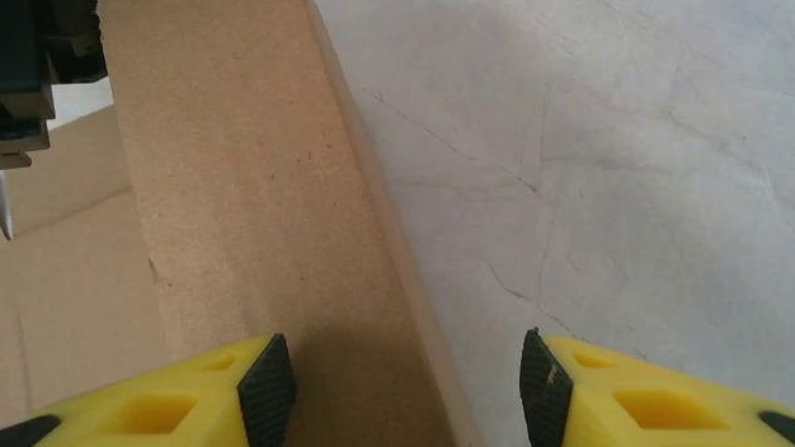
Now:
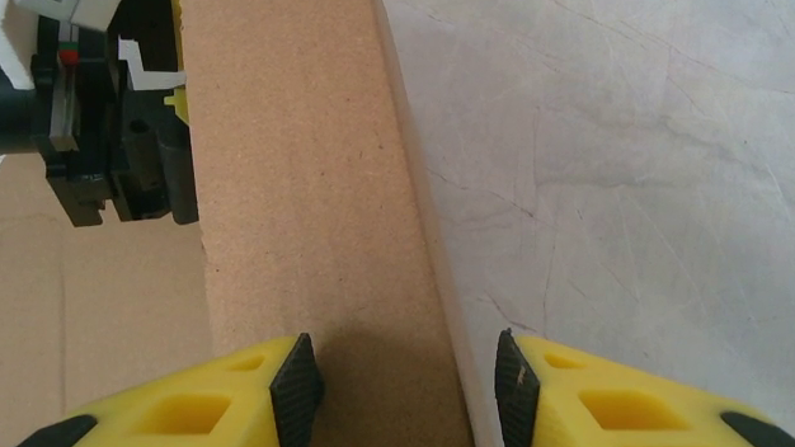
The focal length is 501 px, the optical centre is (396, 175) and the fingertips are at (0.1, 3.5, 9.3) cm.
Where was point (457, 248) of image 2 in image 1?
[460, 216]
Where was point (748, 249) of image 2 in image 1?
[736, 238]
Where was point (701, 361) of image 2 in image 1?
[682, 338]
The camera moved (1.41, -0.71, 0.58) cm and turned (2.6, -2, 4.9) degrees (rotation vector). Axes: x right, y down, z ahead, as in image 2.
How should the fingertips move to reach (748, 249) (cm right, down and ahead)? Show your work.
Match in image 1: (736, 238)
Lens distortion: small
With the camera's turn undone = (736, 238) rotated by (-2.6, 2, -4.9) degrees = (769, 232)
Shift in x = 769 - 748 = 21 px
Pixels from centre = 769 - 396 = 373 px
Depth = (focal length · move right - pixels from centre · move ahead) / shift = (501 · 1.41 - 373 · 0.58) / 21 = (706.41 - 216.34) / 21 = 490.07 / 21 = 23.3 cm
Right of the camera ≈ 16.6 cm
Down from the camera ≈ 3.5 cm
Offset = (right, down, depth) - fingertips = (16.6, 3.5, 23.3) - (0.1, 3.5, 9.3) = (16.5, 0.0, 14.0) cm
Is that point where the fingertips would close? no
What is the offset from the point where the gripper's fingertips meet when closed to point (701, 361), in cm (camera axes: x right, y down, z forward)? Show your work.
Match in image 1: (682, 338)
Lens distortion: small
With the camera's turn undone = (682, 338) rotated by (-2.6, 2, -4.9) degrees = (725, 340)
Shift in x = 725 - 701 = 24 px
Pixels from centre = 725 - 396 = 329 px
Depth = (focal length · move right - pixels from centre · move ahead) / shift = (501 · 1.41 - 329 · 0.58) / 24 = (706.41 - 190.82) / 24 = 515.59 / 24 = 21.5 cm
Right of the camera ≈ 13.3 cm
Down from the camera ≈ 8.1 cm
Offset = (right, down, depth) - fingertips = (13.3, 8.1, 21.5) - (0.1, 3.5, 9.3) = (13.2, 4.6, 12.2) cm
Is that point where the fingertips would close? no
